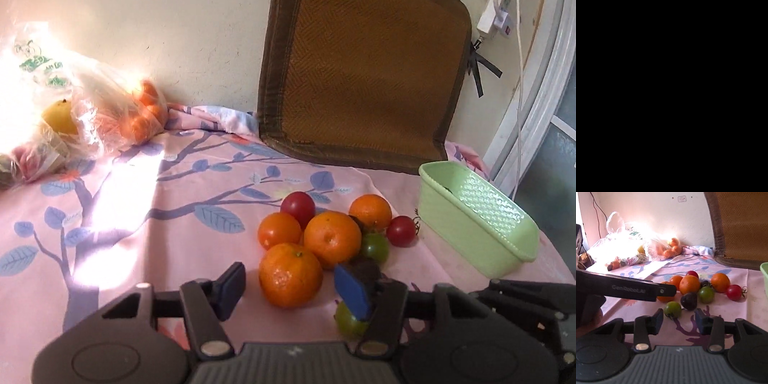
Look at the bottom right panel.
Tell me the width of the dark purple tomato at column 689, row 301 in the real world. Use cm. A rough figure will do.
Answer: Approximately 3 cm.
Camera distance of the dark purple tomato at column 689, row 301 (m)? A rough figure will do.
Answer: I'd say 0.20 m.
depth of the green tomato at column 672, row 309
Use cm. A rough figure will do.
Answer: Its depth is about 18 cm.
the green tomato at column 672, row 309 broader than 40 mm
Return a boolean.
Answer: false
